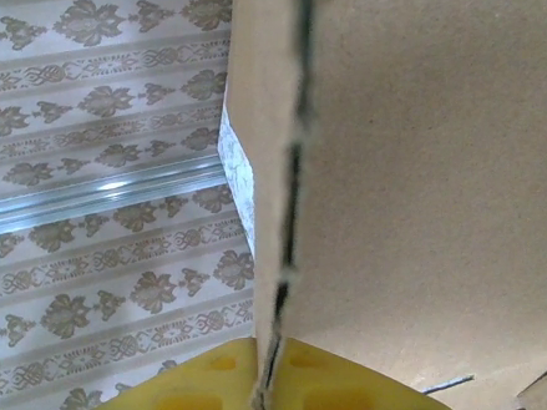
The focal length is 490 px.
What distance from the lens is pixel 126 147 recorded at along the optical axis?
743 millimetres

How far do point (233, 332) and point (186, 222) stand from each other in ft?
0.65

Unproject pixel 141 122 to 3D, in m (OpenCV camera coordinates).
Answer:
(-0.193, -0.120, 0.697)

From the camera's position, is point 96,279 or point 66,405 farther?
point 96,279

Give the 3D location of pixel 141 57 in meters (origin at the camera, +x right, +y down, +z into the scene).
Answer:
(-0.160, -0.178, 0.575)

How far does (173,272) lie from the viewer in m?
0.79

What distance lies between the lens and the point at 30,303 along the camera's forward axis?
735mm

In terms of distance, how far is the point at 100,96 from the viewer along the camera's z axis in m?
0.62

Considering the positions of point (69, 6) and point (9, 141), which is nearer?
point (69, 6)

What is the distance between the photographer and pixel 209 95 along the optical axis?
690 mm

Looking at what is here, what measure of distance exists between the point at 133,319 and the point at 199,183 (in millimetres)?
254

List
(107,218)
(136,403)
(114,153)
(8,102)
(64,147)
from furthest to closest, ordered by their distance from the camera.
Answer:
1. (107,218)
2. (114,153)
3. (64,147)
4. (8,102)
5. (136,403)

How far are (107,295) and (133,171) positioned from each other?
0.679ft

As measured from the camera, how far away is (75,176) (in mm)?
767

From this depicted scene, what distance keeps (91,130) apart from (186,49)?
19.4cm

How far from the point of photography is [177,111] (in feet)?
2.30

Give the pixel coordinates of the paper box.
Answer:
[452,128]

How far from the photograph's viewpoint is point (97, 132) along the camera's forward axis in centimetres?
68.2
